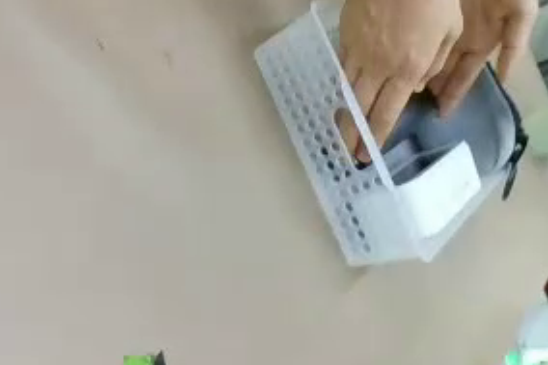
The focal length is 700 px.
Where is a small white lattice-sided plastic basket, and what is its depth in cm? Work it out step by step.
Position in the image: (367, 211)
Edges: (264, 42), (445, 240)
Apparent span = √((445 − 264)² + (240 − 42)²) = 268 px
True span ≈ 21.3 cm
Depth = focal length × true span / apparent span = 700 × 21.3 / 268 = 55.6 cm
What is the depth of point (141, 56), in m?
0.456
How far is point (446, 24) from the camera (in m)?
0.472
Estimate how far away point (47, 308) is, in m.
0.348
